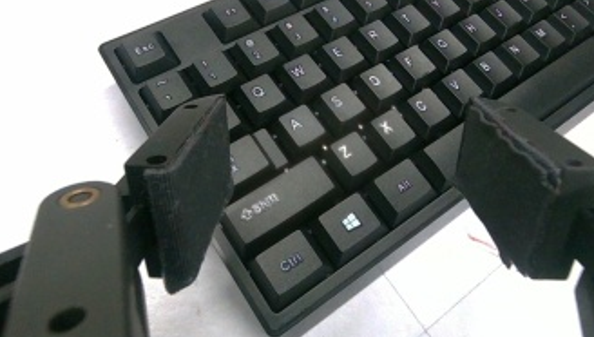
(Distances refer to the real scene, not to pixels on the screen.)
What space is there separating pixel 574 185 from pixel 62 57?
0.190 m

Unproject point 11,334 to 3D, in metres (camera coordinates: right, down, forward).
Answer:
(-0.036, 0.021, 0.052)

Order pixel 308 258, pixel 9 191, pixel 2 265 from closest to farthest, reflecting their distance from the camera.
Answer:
pixel 2 265
pixel 308 258
pixel 9 191

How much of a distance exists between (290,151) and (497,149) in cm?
7.3

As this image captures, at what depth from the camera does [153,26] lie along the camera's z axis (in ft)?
0.528

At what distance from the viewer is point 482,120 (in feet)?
0.300

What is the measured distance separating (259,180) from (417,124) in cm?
6.4

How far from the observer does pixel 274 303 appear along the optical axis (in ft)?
0.397

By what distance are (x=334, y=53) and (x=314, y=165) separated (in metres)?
0.050

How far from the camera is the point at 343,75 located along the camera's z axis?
0.506 feet

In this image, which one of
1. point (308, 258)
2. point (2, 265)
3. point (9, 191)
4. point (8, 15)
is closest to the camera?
point (2, 265)

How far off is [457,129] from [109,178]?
133mm

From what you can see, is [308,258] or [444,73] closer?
[308,258]

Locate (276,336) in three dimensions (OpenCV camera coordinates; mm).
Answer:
(-6, 50, 119)

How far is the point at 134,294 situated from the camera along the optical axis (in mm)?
59

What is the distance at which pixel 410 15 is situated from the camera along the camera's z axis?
16.8 centimetres

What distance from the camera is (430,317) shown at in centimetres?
13.5

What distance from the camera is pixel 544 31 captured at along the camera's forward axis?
17.1cm

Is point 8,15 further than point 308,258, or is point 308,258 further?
point 8,15

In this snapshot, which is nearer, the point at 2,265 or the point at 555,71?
the point at 2,265

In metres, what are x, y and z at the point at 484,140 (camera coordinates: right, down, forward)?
(0.045, -0.007, 0.090)

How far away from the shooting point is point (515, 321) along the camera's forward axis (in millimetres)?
136

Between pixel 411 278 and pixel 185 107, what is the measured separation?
9.7cm
